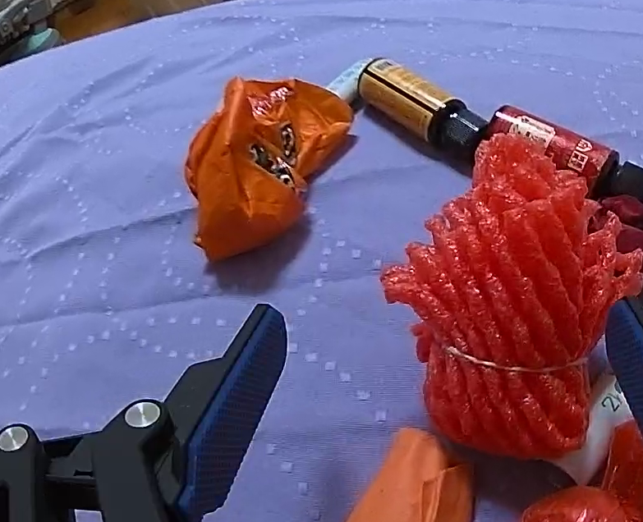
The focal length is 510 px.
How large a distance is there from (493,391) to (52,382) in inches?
6.67

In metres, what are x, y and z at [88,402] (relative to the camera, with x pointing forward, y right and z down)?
(0.175, -0.092, 0.056)

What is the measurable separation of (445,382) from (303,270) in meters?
0.09

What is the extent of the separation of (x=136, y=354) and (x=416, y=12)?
0.26 metres

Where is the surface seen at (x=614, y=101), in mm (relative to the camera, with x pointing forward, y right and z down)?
(208, 142, -77)

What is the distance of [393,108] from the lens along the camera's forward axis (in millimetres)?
220

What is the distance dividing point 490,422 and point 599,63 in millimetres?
218

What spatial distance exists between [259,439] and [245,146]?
4.13 inches

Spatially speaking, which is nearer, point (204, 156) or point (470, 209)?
point (470, 209)

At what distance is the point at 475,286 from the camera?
0.348 feet

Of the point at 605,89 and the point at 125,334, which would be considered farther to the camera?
the point at 605,89

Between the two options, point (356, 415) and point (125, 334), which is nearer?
point (356, 415)

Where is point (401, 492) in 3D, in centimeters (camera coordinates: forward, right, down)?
(12.4, 1.8, 6.2)

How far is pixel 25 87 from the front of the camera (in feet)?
1.18

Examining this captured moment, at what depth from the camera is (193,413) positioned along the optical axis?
85 millimetres

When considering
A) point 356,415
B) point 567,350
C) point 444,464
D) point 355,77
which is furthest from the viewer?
point 355,77

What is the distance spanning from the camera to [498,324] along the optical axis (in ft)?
0.34

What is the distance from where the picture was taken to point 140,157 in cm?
25.7

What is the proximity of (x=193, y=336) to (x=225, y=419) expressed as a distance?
0.10 metres

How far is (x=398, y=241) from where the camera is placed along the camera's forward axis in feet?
0.62

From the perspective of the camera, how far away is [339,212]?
8.03 inches

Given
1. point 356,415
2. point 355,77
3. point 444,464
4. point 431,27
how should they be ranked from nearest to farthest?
point 444,464 < point 356,415 < point 355,77 < point 431,27

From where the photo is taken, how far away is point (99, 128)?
286 mm
